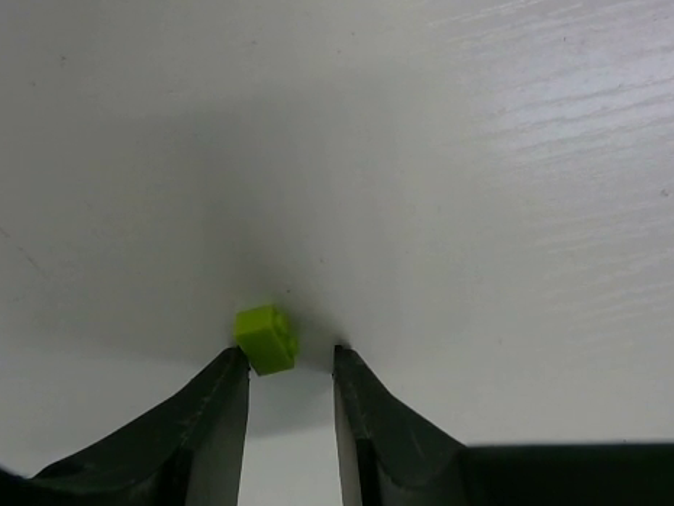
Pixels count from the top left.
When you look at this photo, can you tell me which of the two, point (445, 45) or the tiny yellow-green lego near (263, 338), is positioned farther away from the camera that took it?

tiny yellow-green lego near (263, 338)

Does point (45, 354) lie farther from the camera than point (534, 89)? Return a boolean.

True

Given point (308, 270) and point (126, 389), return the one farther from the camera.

point (126, 389)

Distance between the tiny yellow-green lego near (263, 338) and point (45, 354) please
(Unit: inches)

2.4

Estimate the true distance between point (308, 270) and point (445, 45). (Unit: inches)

2.2

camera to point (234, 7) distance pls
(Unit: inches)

3.8

